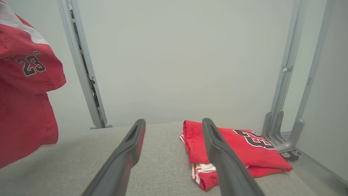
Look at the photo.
### delta depth the point at [146, 66] vs the point at [162, 185]? Give it in mm. Roughly is fine.
Roughly 459 millimetres farther from the camera.

### Tell me how far it is between the folded red garment at [243, 144] and the point at [163, 35]. Give it in mm. Roughly is fine.
Looks like 568 millimetres.

### Which lies at a shorter distance from the camera: the point at [142, 168] or the point at [167, 82]?
The closer one is the point at [142, 168].

### From the camera's point of view, how much farther is the point at [163, 35] than the folded red garment at [243, 144]? Give it in mm. Roughly is fine.
The point at [163, 35] is farther by 356 millimetres.

### Depth to the point at [117, 60], please. Give it in mm. Roughly is fine.
It's roughly 682 millimetres from the lens.

